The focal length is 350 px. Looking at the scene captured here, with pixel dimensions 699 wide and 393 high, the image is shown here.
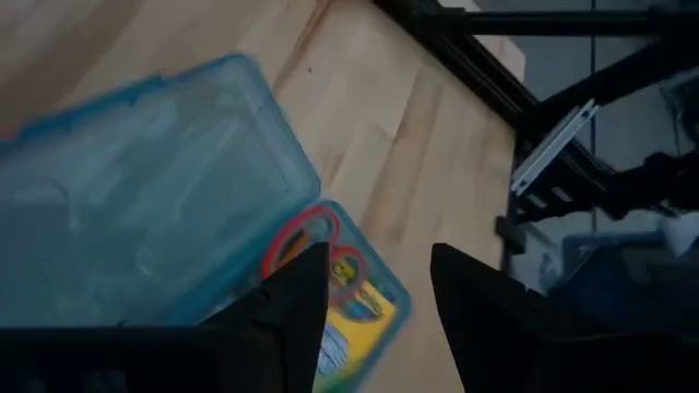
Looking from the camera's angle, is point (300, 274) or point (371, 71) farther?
point (371, 71)

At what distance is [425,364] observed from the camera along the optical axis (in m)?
0.342

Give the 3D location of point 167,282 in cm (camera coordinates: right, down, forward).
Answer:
(-12.7, 5.7, 24.3)

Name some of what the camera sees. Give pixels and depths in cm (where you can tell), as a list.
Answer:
- red-handled scissors (317, 236)
- yellow-green crayon box (355, 316): 26.6 cm

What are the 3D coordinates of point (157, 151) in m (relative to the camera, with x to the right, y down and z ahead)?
(-0.145, -0.037, 0.263)

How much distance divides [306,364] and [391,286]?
22.1cm

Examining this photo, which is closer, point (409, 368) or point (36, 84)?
point (36, 84)

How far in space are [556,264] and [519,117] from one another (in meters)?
0.957

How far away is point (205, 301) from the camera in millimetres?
246

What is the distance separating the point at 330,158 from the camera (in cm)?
34.6

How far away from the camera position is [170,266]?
24.6cm

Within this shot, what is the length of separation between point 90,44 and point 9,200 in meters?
0.125

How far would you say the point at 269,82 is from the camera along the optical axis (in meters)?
0.333

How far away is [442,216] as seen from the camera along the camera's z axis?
41.0 centimetres

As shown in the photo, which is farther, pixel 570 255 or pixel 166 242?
pixel 570 255

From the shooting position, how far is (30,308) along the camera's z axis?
0.202m

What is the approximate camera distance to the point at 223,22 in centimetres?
32.4

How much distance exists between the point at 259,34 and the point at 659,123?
504.3 centimetres
